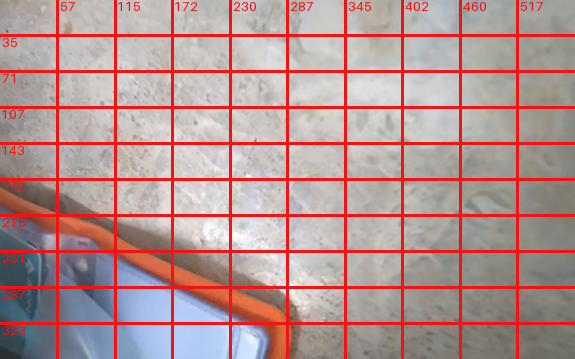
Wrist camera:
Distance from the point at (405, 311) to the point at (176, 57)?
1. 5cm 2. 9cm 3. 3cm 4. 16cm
2
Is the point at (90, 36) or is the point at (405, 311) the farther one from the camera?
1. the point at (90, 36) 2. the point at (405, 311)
1
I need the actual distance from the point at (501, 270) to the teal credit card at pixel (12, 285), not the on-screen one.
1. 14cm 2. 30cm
1
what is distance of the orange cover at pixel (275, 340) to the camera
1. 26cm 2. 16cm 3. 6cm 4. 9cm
4
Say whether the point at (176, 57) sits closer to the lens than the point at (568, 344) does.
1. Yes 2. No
2
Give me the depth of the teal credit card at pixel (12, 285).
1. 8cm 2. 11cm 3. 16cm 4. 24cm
2
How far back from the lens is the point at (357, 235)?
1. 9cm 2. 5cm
1
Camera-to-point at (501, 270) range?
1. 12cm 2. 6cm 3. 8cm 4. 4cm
3
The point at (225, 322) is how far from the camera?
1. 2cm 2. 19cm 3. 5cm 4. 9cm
4
